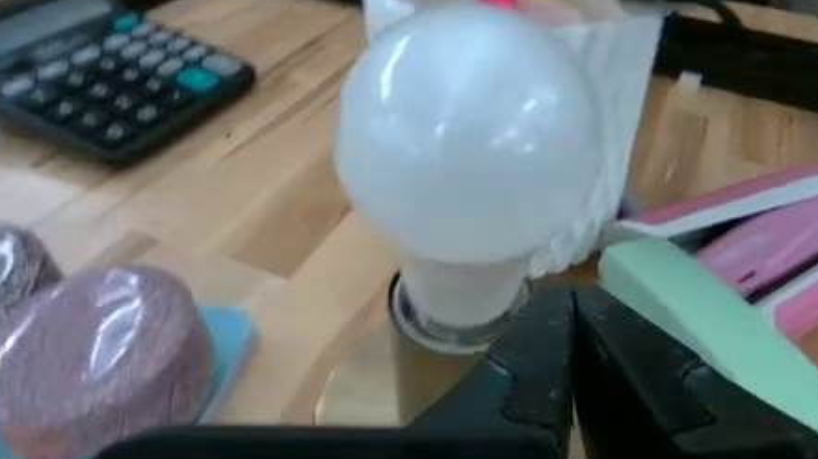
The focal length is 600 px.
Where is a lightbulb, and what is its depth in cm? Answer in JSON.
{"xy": [471, 127], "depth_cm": 11.0}
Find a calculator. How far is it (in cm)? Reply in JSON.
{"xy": [69, 67], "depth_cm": 34.7}
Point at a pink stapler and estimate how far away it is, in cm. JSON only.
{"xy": [805, 233], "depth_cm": 26.7}
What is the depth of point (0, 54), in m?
0.343
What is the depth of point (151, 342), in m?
0.182
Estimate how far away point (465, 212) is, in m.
0.114
